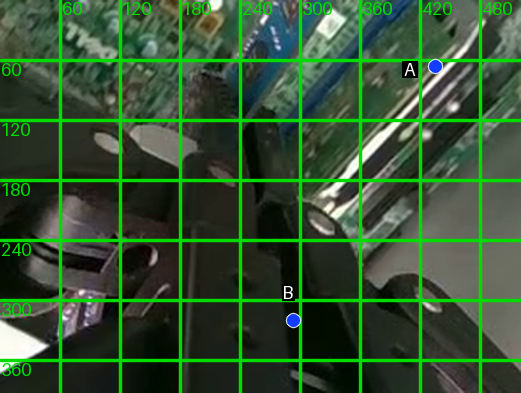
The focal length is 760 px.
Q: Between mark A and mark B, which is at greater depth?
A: Mark A.
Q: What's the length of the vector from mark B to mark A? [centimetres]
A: 18.8 centimetres.
